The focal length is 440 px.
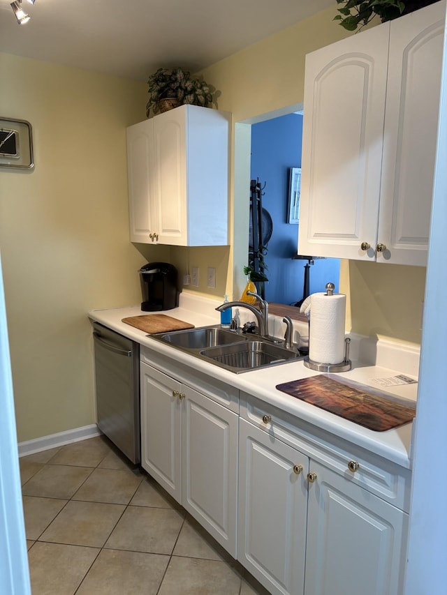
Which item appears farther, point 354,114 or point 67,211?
point 67,211

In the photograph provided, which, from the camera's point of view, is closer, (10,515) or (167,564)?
(10,515)

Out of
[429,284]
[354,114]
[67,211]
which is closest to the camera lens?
[429,284]

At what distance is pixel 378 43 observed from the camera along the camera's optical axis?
4.79ft

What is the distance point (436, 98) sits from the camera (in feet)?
4.33

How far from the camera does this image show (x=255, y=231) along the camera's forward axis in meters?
3.75

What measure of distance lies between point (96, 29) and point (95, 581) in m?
2.59

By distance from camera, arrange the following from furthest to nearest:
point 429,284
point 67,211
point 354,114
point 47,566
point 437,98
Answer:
point 67,211, point 47,566, point 354,114, point 437,98, point 429,284

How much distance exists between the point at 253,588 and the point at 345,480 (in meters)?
0.87

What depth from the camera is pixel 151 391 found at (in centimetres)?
239

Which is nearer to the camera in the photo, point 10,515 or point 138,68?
point 10,515

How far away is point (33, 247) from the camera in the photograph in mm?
2783

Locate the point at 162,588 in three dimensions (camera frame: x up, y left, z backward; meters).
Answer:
(-1.22, 0.26, -1.86)

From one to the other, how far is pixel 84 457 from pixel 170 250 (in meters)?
1.54

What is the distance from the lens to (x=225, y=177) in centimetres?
261

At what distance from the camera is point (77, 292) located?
2984 millimetres

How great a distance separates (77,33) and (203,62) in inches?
28.7

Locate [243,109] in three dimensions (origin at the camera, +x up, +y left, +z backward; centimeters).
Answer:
(105, -11, -249)

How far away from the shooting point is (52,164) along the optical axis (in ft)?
9.16

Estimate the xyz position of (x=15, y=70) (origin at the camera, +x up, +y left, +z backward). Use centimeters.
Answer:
(133, 121, -260)

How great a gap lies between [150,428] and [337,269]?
9.28 feet

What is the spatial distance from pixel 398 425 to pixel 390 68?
113cm

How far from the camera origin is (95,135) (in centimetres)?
293
